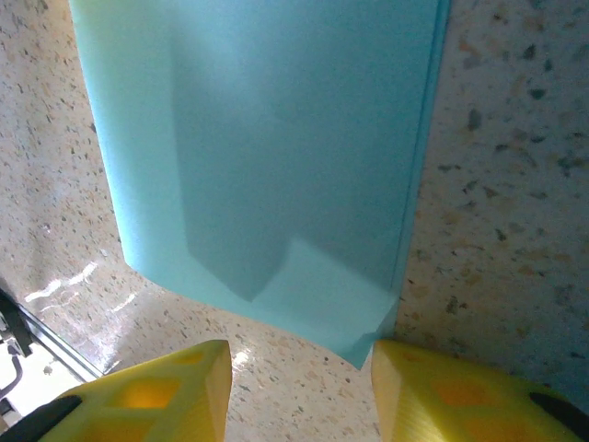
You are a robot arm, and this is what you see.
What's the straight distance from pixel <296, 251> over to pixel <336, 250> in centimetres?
1.2cm.
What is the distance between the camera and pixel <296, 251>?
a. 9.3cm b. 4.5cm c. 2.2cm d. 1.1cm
a
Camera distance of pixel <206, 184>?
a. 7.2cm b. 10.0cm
b
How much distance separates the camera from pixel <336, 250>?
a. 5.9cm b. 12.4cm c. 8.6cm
c
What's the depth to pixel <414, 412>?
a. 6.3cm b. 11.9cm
a
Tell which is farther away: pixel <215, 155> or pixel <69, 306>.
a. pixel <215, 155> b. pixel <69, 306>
b
